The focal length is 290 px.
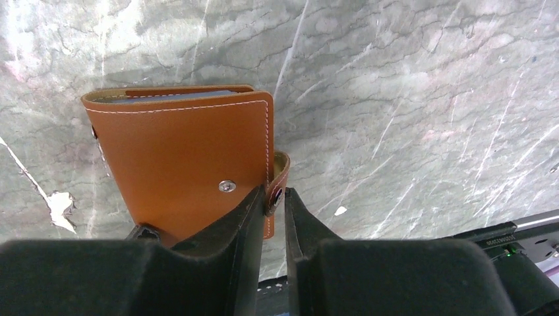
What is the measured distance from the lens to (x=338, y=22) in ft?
0.431

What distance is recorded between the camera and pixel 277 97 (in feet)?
0.482

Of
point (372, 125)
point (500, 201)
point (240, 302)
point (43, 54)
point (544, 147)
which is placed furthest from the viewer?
point (500, 201)

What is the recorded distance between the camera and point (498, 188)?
0.249 metres

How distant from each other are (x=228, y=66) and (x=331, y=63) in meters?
0.051

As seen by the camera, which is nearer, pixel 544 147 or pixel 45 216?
pixel 45 216

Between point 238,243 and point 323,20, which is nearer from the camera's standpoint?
point 238,243

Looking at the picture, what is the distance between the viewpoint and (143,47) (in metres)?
0.119

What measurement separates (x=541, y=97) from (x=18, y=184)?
0.317m

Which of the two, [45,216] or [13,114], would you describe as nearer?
[13,114]

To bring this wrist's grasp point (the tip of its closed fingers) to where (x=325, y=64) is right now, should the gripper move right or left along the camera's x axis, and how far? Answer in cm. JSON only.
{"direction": "right", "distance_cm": 2.6}

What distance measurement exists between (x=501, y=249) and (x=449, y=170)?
15.5 centimetres

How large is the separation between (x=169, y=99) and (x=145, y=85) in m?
0.019

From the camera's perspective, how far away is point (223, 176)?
14.4cm

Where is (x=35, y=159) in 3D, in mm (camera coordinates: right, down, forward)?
(-120, 1, 137)

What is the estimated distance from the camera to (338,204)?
0.211 meters

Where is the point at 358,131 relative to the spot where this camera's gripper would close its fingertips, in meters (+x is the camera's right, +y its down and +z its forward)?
(0.050, -0.034, 0.024)

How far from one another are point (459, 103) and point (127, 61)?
7.33 inches

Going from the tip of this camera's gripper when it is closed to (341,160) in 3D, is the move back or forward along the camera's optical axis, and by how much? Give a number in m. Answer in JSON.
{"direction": "forward", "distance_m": 0.035}

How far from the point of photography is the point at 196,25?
0.389ft

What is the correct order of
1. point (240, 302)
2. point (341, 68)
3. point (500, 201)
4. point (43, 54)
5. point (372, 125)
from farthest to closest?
point (500, 201) > point (372, 125) > point (341, 68) > point (43, 54) > point (240, 302)

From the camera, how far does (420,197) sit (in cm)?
22.9

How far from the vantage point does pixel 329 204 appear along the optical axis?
20.8 cm

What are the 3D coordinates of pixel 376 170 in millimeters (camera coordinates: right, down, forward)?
(64, 9, 198)

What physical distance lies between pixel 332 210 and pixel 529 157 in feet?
0.557

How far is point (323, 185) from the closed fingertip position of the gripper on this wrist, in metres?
0.056

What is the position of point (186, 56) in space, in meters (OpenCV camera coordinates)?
(-0.043, -0.044, 0.125)
